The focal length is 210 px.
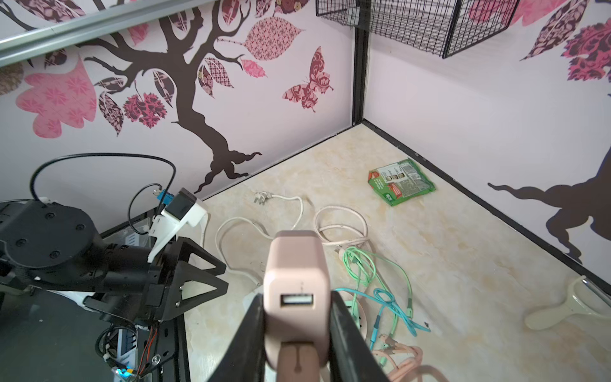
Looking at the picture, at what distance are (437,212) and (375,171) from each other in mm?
181

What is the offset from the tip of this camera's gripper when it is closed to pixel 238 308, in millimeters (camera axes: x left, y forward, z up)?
(121, 354, -199)

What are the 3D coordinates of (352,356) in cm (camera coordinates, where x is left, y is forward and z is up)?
(-1.6, 6.0, -4.6)

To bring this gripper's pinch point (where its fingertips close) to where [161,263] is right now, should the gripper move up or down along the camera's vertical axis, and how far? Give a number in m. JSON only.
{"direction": "down", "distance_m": 0.050}

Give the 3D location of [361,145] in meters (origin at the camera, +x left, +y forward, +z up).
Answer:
(-0.217, 0.720, 0.115)

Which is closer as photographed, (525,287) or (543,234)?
(525,287)

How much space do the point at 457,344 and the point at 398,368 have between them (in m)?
0.109

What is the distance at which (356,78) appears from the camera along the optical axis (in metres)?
0.736

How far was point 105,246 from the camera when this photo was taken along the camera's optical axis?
0.896 feet

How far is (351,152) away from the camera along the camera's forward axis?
0.703m

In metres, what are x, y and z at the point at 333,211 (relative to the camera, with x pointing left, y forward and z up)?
(-0.096, 0.568, -0.074)

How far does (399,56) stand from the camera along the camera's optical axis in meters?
0.602

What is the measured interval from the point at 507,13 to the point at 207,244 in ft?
2.412

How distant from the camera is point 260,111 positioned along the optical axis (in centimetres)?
66.5

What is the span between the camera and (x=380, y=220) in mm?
529

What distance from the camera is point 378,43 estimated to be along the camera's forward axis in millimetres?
642

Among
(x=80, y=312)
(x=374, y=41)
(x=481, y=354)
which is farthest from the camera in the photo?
(x=374, y=41)

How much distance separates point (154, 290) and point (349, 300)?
0.317 m

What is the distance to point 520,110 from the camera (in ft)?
1.375

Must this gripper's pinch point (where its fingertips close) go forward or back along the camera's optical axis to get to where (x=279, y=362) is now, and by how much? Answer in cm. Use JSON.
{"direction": "back", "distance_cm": 2.1}

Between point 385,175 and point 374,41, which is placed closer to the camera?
point 385,175

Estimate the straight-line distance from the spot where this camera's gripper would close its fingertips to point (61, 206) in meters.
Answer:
0.271

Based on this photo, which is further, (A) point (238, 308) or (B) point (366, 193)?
(B) point (366, 193)

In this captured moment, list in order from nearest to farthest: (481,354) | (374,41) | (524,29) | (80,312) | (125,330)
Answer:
(481,354) < (524,29) < (125,330) < (80,312) < (374,41)

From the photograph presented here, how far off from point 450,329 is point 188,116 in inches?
28.43

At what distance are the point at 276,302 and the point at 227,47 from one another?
1.955 feet

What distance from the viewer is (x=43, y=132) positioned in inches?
18.25
